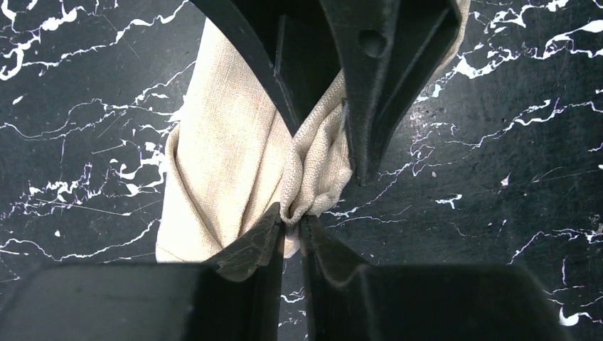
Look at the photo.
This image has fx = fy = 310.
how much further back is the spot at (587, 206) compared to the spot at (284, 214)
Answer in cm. Roughly 5.8 centimetres farther from the camera.
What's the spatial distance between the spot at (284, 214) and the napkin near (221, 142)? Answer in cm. Around 8.3 centimetres, point to point.
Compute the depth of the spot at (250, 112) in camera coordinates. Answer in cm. The depth is 19.0 centimetres.
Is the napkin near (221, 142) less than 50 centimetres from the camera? Yes
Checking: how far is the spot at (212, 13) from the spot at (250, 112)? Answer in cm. Straight line: 8.8 centimetres.
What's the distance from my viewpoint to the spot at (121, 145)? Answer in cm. Maybe 21.6 centimetres.
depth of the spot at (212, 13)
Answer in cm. Roughly 10.3 centimetres from the viewpoint.
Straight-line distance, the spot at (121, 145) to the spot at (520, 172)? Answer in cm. Approximately 26.4 centimetres.
